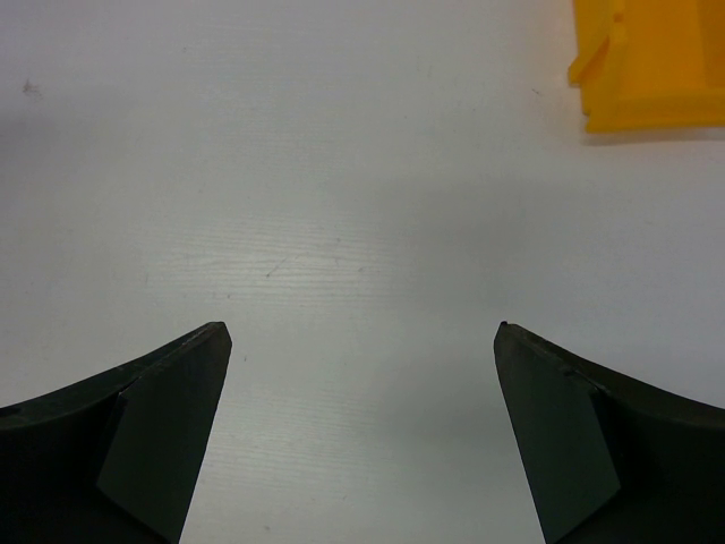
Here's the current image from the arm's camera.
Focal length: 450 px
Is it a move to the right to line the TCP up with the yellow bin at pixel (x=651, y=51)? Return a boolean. true
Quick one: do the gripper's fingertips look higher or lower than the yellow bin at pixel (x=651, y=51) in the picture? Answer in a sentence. In the picture, the gripper's fingertips appear lower than the yellow bin at pixel (x=651, y=51).
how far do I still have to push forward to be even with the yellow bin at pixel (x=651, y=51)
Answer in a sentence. Ignoring sideways offset, the yellow bin at pixel (x=651, y=51) is ahead of the fingertips along the gripper's axis by 0.288 meters.
